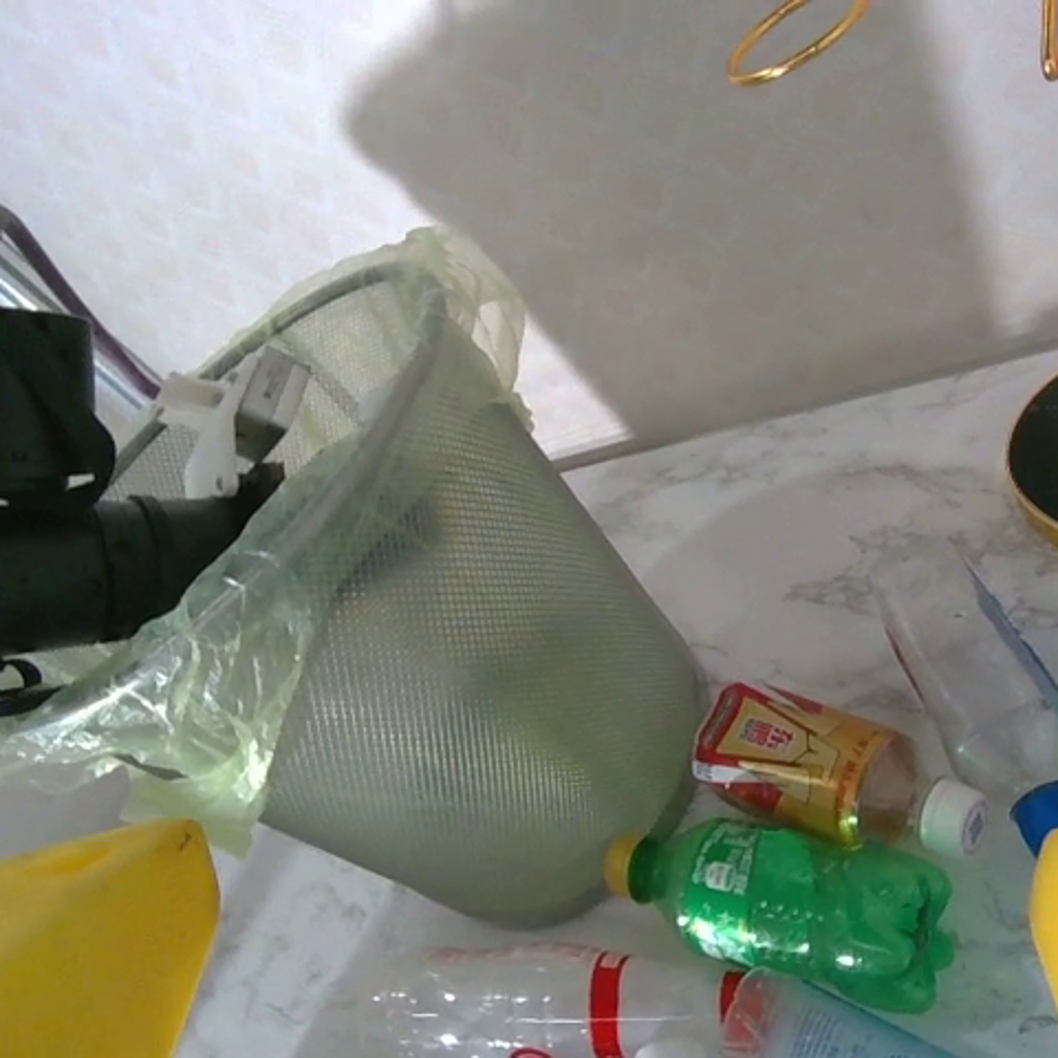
length (the green bottle @ <754, 893>): 15.8 centimeters
the yellow cap @ <616, 858> depth: 42.6 centimeters
width (the green bottle @ <754, 893>): 5.5 centimeters
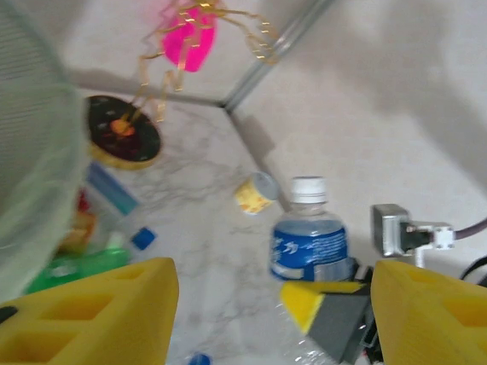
the blue-labelled bottle depth: 27.2 centimeters
width (the blue-labelled bottle): 6.2 centimeters
